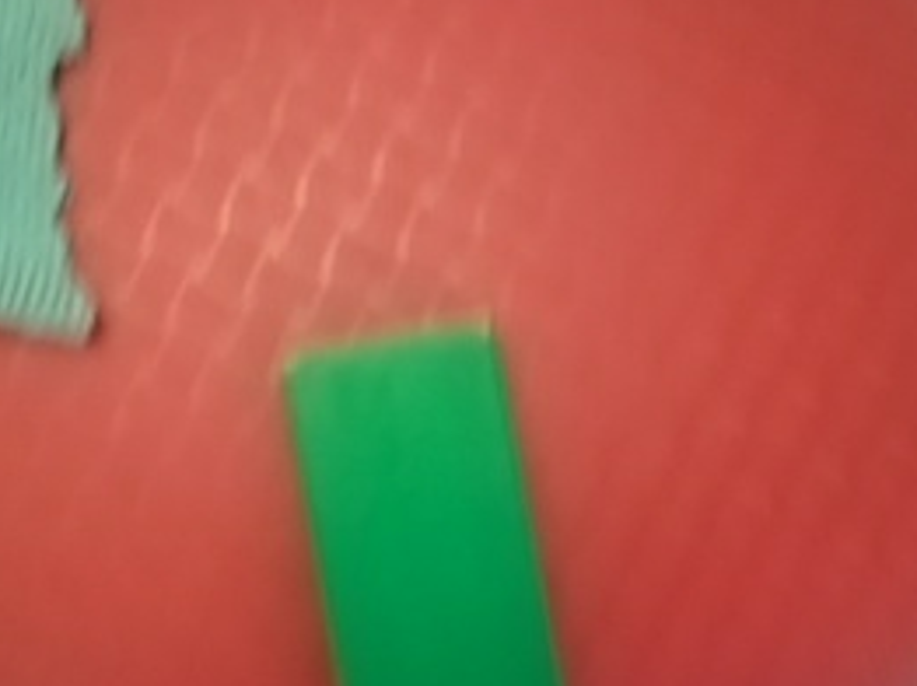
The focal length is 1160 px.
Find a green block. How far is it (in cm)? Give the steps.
Position in the image: (435, 607)
Endpoints: (324, 588), (538, 548)
Size in the image = sqrt((538 - 324)^2 + (588 - 548)^2) = 218 px
Real size ≈ 3.0 cm
Depth = focal length * real size / size in the image = 1160 * 3.0 / 218 = 16.0 cm
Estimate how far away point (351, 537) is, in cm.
15.8
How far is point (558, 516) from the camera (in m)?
0.170
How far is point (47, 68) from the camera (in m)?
0.167
